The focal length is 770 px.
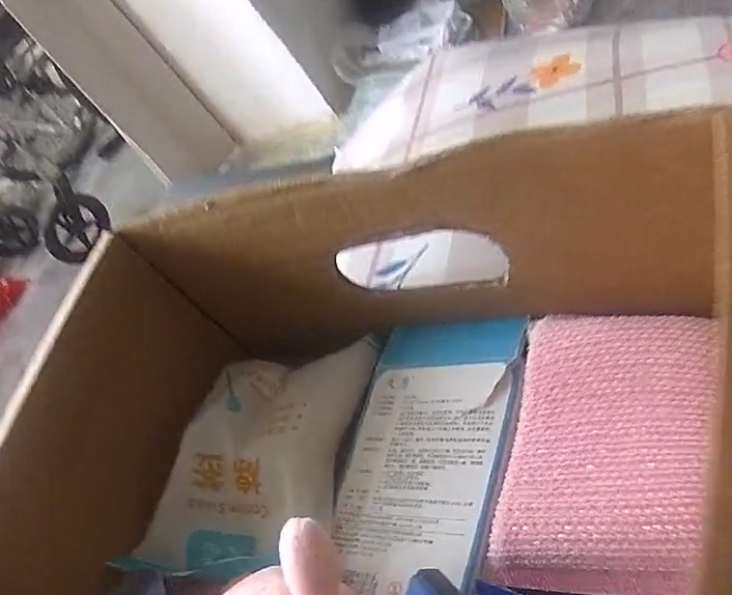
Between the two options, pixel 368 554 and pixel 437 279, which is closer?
pixel 368 554

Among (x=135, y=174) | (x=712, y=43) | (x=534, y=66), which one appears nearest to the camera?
(x=712, y=43)

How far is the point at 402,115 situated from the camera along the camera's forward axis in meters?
0.593

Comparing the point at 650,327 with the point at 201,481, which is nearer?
the point at 650,327

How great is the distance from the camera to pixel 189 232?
38.4 centimetres

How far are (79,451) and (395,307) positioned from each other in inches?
6.69

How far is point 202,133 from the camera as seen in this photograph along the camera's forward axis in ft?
5.520

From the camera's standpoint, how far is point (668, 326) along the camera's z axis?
0.294 meters

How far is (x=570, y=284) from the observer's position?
0.324m

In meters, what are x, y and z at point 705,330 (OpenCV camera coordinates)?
(0.134, 0.009, 0.286)

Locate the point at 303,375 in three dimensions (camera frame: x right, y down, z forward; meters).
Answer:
(-0.031, 0.039, 0.388)

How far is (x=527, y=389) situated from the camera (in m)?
0.309

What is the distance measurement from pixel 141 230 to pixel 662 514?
0.283 meters

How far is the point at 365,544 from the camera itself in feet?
1.033

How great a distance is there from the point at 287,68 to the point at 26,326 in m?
0.873

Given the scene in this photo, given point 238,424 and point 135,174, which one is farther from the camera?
point 135,174

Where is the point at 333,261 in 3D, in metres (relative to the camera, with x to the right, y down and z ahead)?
(-0.015, -0.017, 0.372)

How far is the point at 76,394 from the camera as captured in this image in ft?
1.176

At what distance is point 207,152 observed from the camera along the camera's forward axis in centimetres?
170.4

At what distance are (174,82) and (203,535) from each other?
1.437 metres

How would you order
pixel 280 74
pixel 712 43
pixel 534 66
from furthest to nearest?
1. pixel 280 74
2. pixel 534 66
3. pixel 712 43

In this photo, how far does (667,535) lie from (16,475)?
0.277 meters

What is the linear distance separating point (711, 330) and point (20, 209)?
6.716 ft
